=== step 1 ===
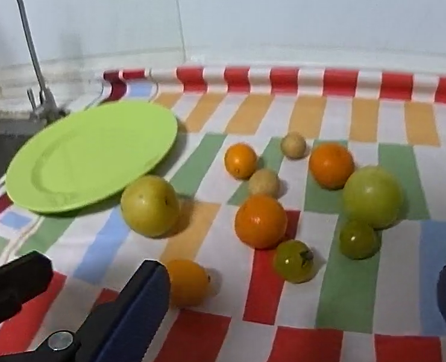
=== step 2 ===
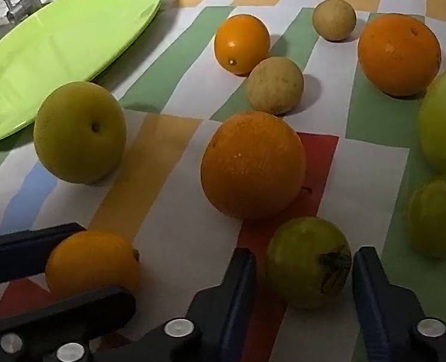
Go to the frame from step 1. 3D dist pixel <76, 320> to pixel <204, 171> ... 193 millimetres
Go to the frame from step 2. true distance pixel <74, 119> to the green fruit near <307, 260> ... 116 millimetres
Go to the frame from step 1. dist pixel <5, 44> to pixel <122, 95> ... 331 millimetres
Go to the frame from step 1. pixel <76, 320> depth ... 252 millimetres
